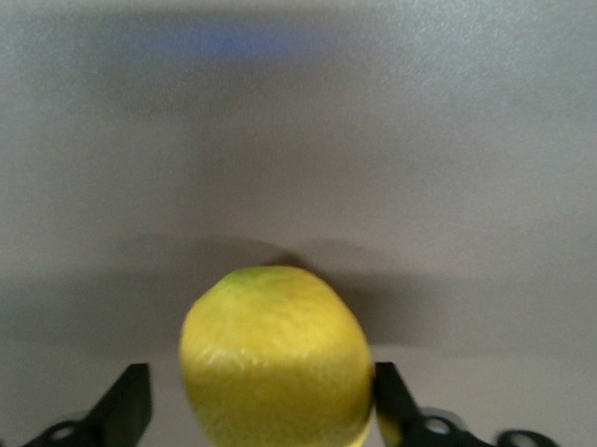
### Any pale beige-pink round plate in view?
No

